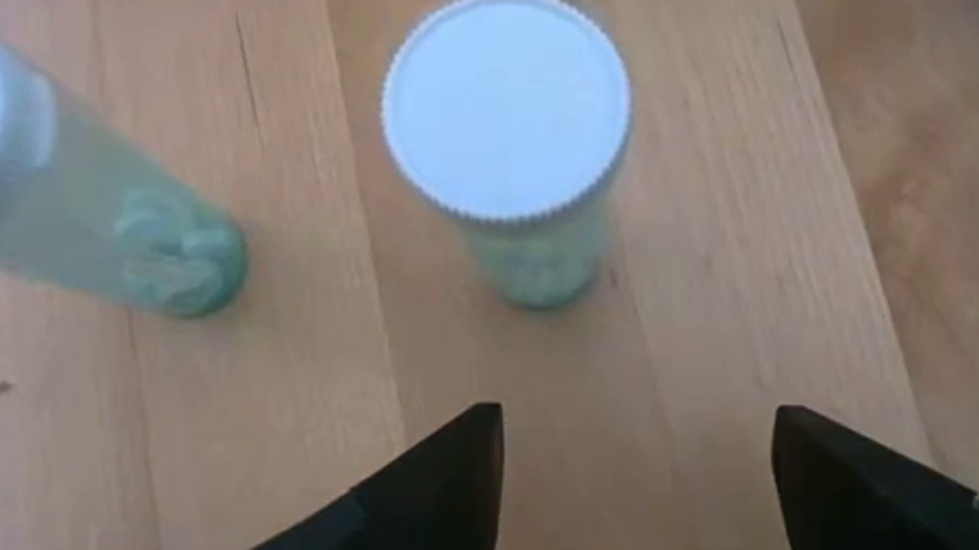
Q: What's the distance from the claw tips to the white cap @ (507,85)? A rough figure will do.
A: The fingertips are 6 cm from the white cap @ (507,85).
